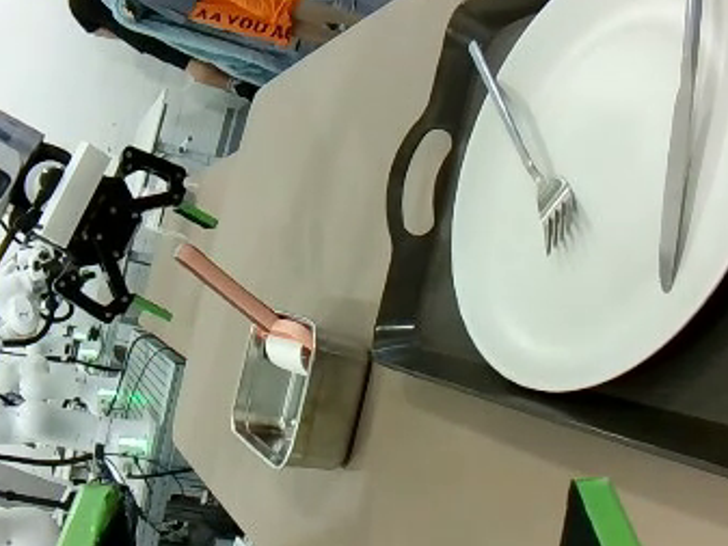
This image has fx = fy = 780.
Q1. Estimate, in the real 3D scene, the distance from the point at (452, 508) to the plate at pixel (621, 171). I need it in centimetres.
A1. 23.6 cm.

Q2. How far away from the viewer does the plate at pixel (621, 171) sit (centimetres)?
A2. 40.6 cm.

Q3. From this vantage point, how far off is the point at (78, 162) (centimetres)?
A3. 53.4 cm.

Q4. Distance of the point at (281, 424) from the lens (centimetres)?
A4. 76.4 cm.

Q5. Along the camera's depth axis, how much farther is the point at (452, 508) than the point at (621, 465) (centimetres)?
A5. 11.9 cm.

Q6. Please tell me the depth of the point at (346, 242) as seen from the camera. I need it in centimetres.
A6. 75.9 cm.

